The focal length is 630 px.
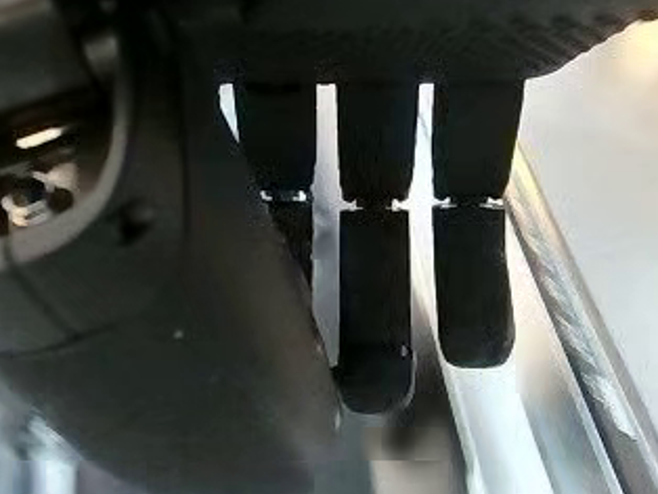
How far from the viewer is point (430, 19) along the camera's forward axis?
0.205ft

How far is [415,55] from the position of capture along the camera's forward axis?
2.99 inches

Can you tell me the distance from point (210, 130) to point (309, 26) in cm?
1.4

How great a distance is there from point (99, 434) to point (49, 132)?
0.03 metres

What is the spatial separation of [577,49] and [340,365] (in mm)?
77

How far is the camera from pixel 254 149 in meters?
0.13

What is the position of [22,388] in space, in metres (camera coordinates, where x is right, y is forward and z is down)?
(-0.031, 0.061, 0.014)

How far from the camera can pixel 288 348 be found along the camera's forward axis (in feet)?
0.24

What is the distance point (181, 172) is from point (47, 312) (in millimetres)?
16

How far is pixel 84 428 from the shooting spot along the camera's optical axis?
6.6cm

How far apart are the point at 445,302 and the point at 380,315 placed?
0.056 feet

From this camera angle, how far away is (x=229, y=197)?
61 millimetres

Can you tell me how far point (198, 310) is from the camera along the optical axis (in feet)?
0.19

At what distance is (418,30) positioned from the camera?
0.07 m

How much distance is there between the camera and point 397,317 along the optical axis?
13.4cm

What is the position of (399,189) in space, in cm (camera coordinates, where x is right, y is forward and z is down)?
(1.5, 13.9, -1.2)

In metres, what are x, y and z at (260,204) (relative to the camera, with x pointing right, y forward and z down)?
(-0.007, 0.069, -0.005)
